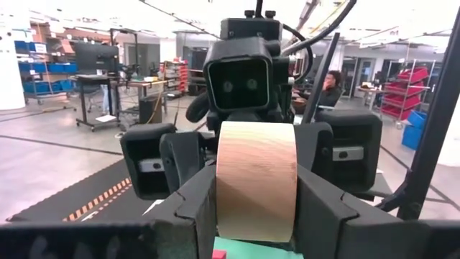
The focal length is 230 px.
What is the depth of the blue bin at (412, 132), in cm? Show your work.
True size ≈ 38.0 cm
Edge pixels: (409, 148), (414, 127)
Size in pixels = √((414 - 409)² + (148 - 127)²) = 22 px
Depth = focal length × true size / size in pixels = 230 × 38.0 / 22 = 397.3 cm
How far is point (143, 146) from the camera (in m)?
0.180
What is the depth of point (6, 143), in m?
3.196
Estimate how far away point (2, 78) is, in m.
4.354
